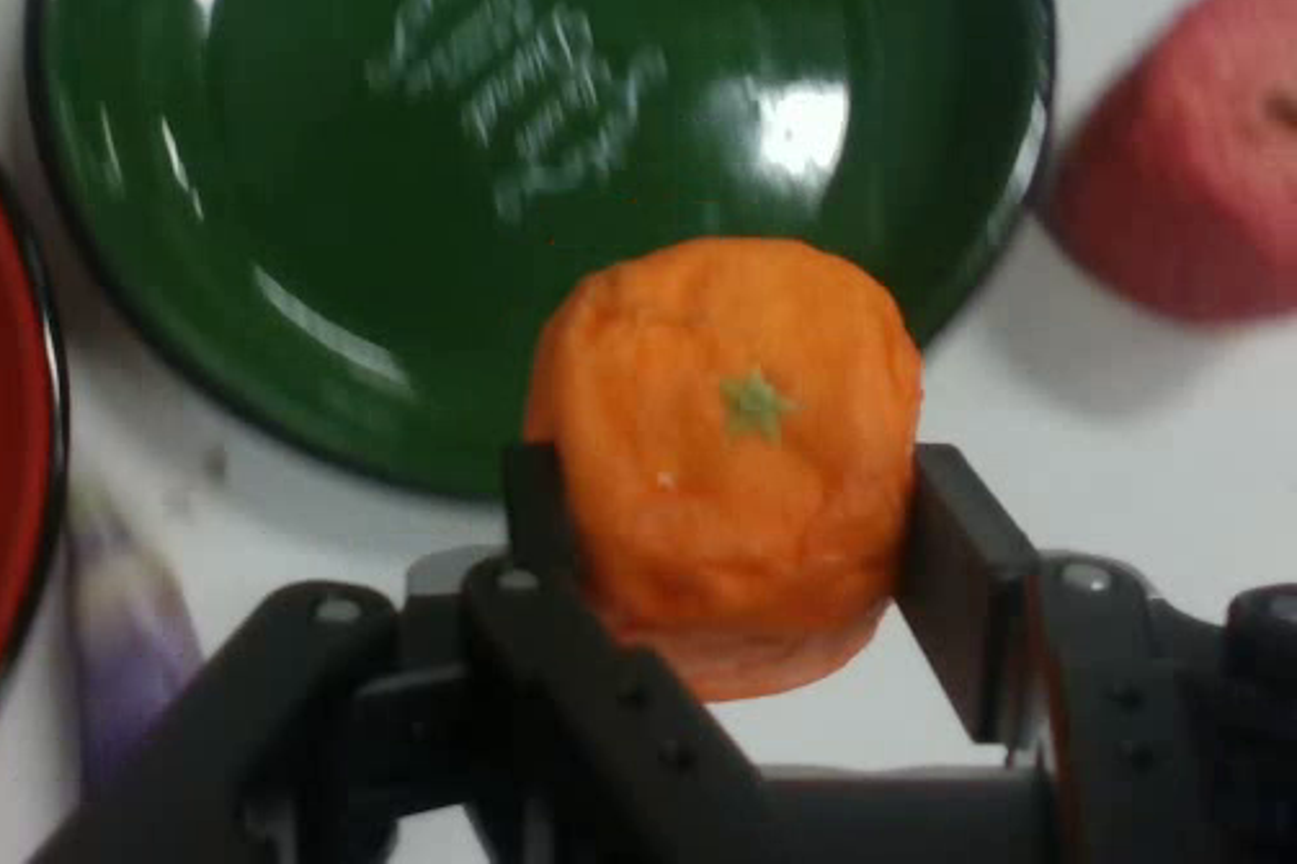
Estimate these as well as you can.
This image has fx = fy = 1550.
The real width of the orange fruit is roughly 0.038 m.
